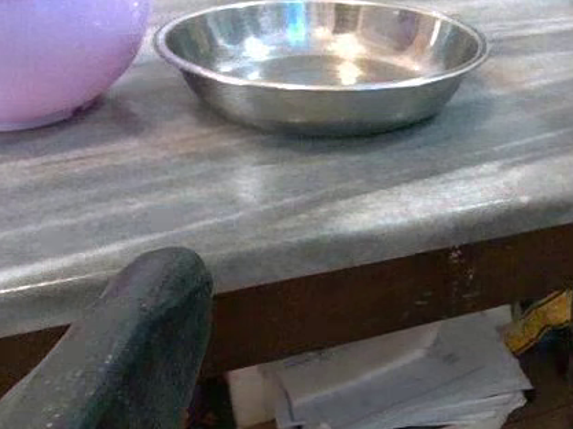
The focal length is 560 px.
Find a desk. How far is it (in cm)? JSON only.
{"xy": [363, 200], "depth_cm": 20.7}
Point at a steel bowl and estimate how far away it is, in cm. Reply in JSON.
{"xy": [323, 59], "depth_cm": 30.4}
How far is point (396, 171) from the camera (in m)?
0.224
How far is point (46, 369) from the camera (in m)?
0.064
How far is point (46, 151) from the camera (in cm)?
22.6
